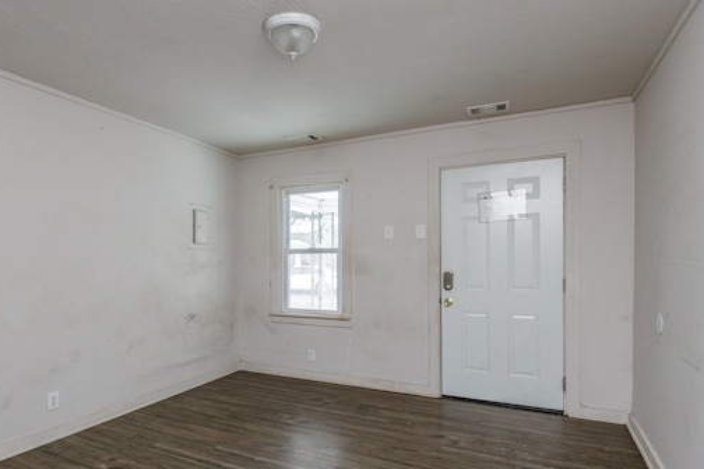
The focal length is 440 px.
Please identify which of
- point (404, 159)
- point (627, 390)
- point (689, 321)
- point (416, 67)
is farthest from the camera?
point (404, 159)

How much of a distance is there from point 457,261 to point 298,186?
5.93ft

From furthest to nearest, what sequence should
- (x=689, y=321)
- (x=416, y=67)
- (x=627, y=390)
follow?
(x=627, y=390)
(x=416, y=67)
(x=689, y=321)

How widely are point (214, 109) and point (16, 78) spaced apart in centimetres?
130

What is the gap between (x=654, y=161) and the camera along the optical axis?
2.89 meters

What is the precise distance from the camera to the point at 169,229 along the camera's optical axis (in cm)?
392

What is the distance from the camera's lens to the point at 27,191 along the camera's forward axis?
108 inches

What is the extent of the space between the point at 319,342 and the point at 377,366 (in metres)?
0.65

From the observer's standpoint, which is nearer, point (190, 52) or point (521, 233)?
point (190, 52)

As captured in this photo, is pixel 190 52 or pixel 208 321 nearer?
pixel 190 52

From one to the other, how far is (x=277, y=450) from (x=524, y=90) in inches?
118

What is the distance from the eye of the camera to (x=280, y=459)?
2.64m

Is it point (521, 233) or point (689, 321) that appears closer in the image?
point (689, 321)

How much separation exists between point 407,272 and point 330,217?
100cm

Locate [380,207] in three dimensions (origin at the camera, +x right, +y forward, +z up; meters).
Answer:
(0.26, 4.26, 0.26)

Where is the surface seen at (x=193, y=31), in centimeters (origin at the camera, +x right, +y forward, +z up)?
(-83, 228, 106)

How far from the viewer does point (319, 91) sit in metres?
3.13

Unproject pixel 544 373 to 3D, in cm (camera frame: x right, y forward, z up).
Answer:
(155, 366, -113)

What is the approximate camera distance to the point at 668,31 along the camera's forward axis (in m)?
2.48

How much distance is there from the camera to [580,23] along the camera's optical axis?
238 centimetres

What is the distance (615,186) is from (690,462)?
6.69 feet

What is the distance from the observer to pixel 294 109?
11.4 feet

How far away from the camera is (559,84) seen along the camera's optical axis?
3.18 meters
